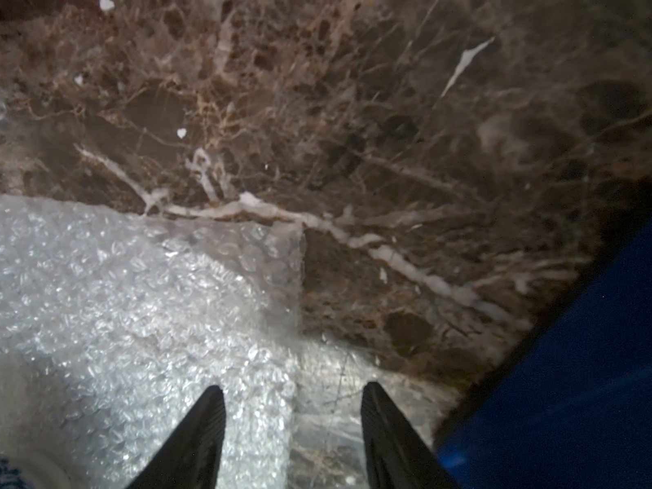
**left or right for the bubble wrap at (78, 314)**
left

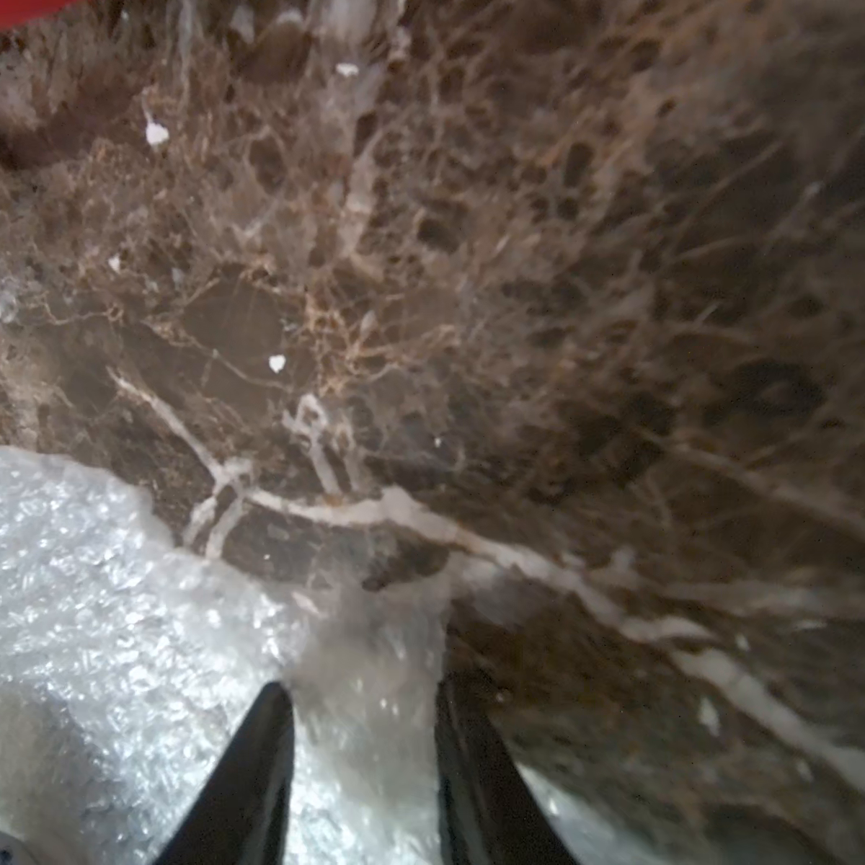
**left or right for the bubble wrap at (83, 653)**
left

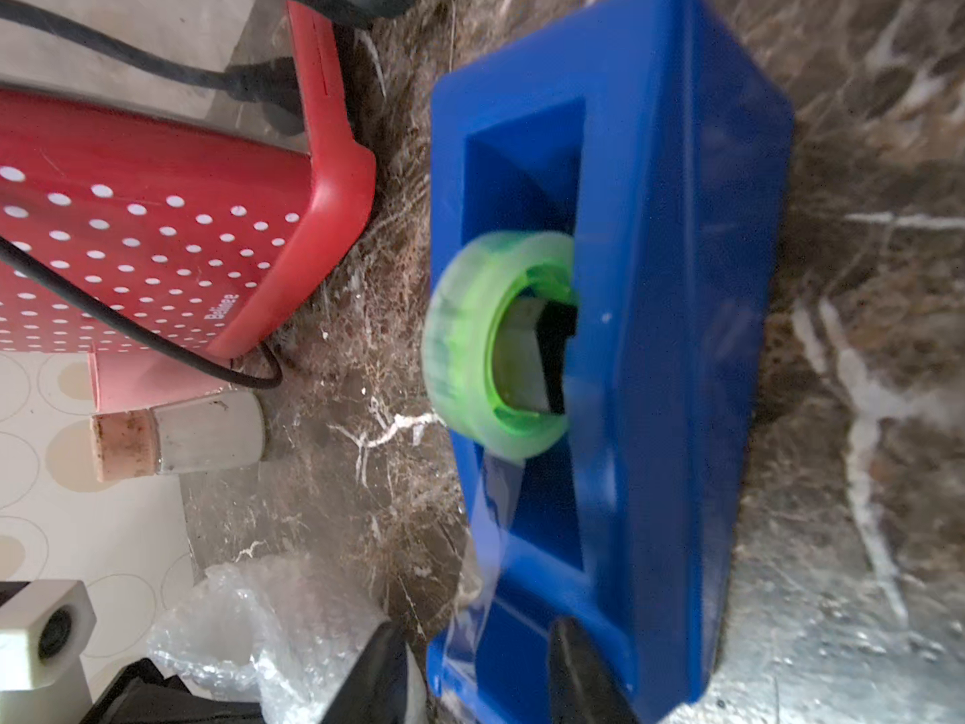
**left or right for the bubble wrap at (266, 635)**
left

